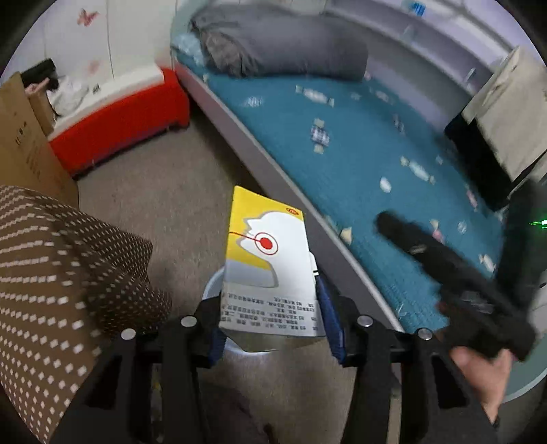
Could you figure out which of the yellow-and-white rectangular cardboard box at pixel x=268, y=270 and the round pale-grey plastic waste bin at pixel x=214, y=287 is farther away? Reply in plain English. My answer is the round pale-grey plastic waste bin.
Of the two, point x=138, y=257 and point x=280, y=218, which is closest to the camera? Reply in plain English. Going with point x=280, y=218.
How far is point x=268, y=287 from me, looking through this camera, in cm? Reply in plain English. Roughly 9.0 cm from the viewpoint.
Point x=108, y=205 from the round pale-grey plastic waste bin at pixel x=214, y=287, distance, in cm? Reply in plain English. Somewhere around 74.4 cm.
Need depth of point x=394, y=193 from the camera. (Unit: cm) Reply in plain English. Estimated at 53.0 cm.
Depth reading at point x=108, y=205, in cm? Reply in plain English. That's 77.3 cm.
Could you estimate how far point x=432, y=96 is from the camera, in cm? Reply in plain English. Point x=432, y=96 sits about 82.9 cm away.
